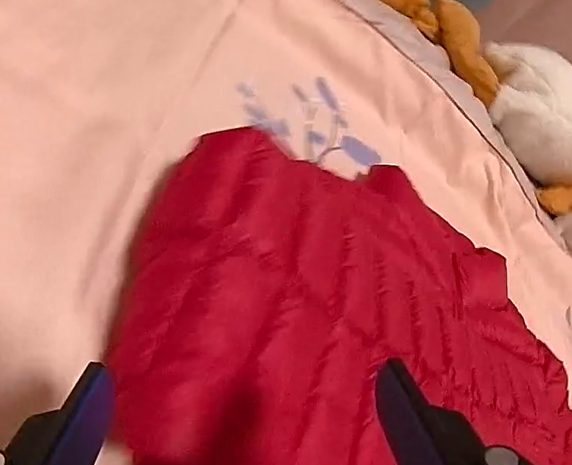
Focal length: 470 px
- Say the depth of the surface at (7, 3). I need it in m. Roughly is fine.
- roughly 0.24 m
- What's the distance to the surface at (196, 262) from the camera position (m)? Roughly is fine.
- roughly 0.18 m
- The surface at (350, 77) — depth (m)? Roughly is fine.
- roughly 0.51 m
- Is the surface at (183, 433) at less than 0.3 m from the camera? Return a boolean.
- true
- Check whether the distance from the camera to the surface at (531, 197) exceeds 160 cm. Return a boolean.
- false
